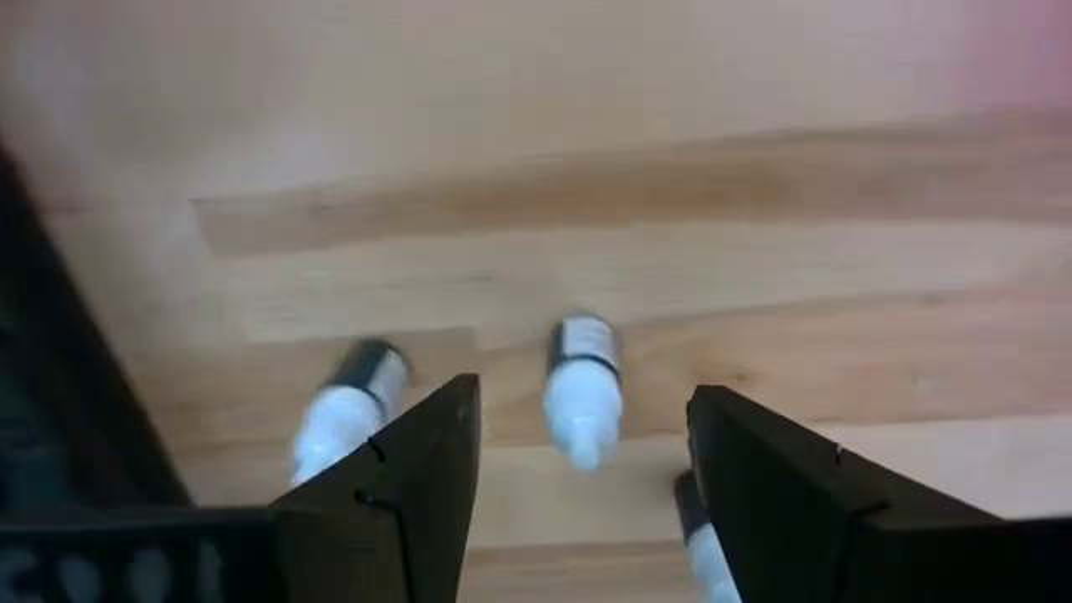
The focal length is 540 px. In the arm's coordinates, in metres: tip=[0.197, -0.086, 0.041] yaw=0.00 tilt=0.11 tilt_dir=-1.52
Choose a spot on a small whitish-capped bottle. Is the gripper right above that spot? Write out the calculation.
Small whitish-capped bottle: pixel (583, 389)
Going straight down, the gripper lands at: (582, 340)
Error right in the picture ≈ 0.000 m
Error up in the picture ≈ -0.006 m
Picture right, in the arm's axes = (cos(yaw), sin(yaw)) = (cos(0.00), sin(0.00)) = (1.000, 0.000)
Picture up, in the arm's axes = (-sin(yaw), cos(yaw)) = (0.000, 1.000)
Move = error right × picture right + error up × picture up = 0.000 × (1.000, 0.000) + (-0.006) × (0.000, 1.000) = (0.000, -0.006) m
New position = tip + move = (0.197, -0.086) + (0.000, -0.006) = (0.197, -0.092) m
Distance to move = √(0.000² + (-0.006)²) = 0.006 m
Lined up (within 0.02 m)? 0.006 < 0.02, so yes
